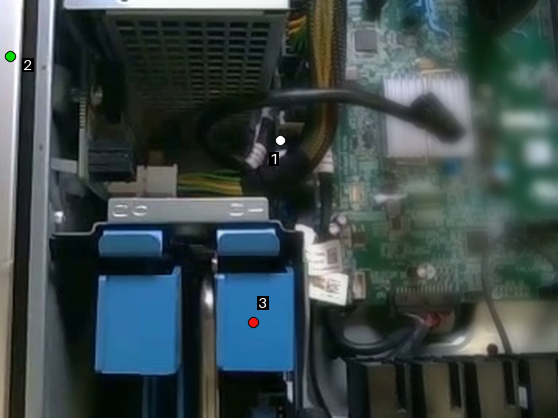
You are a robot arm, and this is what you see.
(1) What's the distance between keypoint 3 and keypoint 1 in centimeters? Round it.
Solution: Roughly 16 centimetres.
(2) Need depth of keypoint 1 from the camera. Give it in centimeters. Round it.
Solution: Roughly 32 centimetres.
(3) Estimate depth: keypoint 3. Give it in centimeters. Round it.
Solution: Roughly 17 centimetres.
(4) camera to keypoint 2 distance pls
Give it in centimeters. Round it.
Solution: Roughly 34 centimetres.
